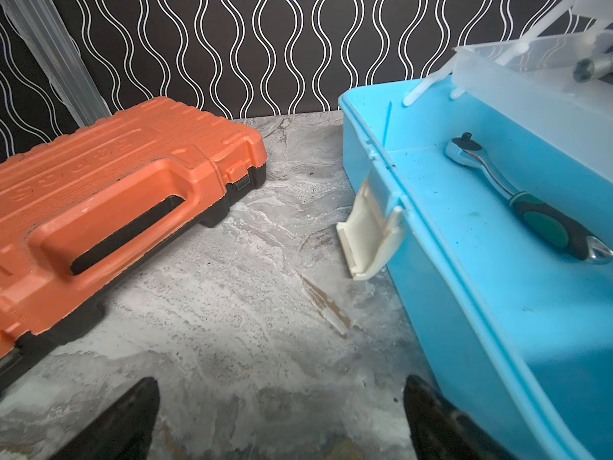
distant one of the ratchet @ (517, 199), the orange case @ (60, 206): The ratchet.
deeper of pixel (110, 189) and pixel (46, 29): Pixel (46, 29).
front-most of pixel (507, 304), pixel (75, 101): Pixel (507, 304).
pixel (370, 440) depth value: 139 mm.
